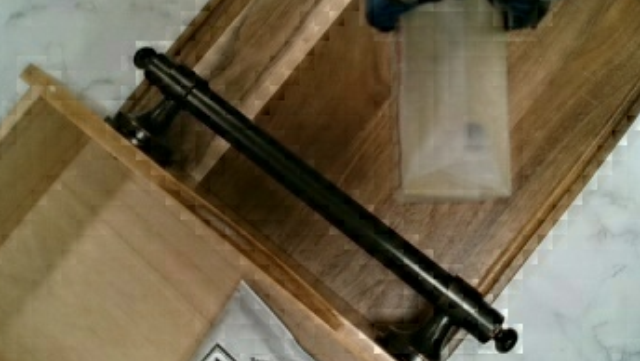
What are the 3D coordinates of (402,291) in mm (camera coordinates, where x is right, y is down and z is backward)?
(60, 80, -418)

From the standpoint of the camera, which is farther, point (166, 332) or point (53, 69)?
point (53, 69)

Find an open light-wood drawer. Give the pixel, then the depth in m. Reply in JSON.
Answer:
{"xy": [49, 259], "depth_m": 0.437}

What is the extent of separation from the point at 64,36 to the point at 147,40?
0.244 ft

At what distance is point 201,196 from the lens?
1.189 feet

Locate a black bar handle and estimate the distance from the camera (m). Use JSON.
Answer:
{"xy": [319, 198], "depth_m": 0.362}

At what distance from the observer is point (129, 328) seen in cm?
42.3

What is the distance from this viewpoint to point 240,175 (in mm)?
446

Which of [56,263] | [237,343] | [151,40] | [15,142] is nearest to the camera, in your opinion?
[15,142]

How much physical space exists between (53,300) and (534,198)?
36.2 cm

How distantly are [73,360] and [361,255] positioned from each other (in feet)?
0.730

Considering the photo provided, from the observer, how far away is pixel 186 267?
425 mm

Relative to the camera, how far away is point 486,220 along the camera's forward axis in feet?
1.370

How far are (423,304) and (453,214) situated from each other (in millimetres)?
68

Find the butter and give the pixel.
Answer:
[454, 120]

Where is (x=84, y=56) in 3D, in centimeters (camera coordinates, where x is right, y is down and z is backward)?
(-20.0, -10.5, -49.1)

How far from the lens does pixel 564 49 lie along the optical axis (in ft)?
1.407

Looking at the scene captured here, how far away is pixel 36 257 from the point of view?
438 millimetres

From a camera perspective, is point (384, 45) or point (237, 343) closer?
point (237, 343)

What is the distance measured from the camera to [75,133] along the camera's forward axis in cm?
42.2

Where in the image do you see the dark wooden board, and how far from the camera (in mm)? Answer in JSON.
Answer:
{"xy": [570, 110], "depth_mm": 422}
